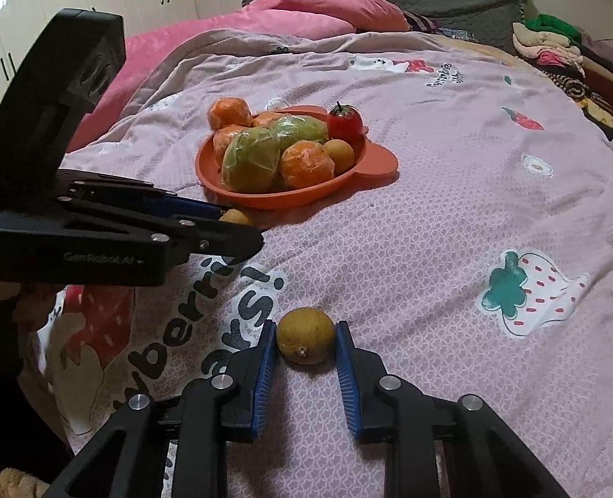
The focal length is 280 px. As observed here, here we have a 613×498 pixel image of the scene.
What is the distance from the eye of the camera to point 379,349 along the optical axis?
108mm

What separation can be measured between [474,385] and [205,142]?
258mm

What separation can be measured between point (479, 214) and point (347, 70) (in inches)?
13.67

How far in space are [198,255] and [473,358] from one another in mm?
155

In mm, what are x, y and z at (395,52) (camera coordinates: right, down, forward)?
(212, -473, 513)

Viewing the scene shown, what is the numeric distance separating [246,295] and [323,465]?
0.291ft

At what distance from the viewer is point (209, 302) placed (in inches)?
5.37

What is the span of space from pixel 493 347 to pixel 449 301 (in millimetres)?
31

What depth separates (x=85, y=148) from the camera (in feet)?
0.994

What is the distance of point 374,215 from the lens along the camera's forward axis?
152 mm

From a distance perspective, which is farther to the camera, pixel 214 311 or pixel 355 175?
pixel 355 175

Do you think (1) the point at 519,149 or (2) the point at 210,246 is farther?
(1) the point at 519,149

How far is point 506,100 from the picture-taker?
11.51 inches

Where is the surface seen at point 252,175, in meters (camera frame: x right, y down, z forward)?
(-0.034, -0.047, 0.168)

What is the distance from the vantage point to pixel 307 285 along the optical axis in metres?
0.135

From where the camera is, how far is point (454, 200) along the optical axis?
5.96 inches

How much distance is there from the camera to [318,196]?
164 millimetres

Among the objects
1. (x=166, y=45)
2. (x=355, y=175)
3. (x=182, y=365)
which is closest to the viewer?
(x=182, y=365)

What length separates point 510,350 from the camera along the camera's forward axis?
9.1 cm

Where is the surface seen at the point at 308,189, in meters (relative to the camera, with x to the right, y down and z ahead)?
(0.001, -0.034, 0.155)

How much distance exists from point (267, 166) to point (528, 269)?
0.546ft

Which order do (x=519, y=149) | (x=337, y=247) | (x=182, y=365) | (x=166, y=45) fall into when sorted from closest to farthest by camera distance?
1. (x=182, y=365)
2. (x=337, y=247)
3. (x=519, y=149)
4. (x=166, y=45)

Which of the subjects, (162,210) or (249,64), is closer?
(162,210)
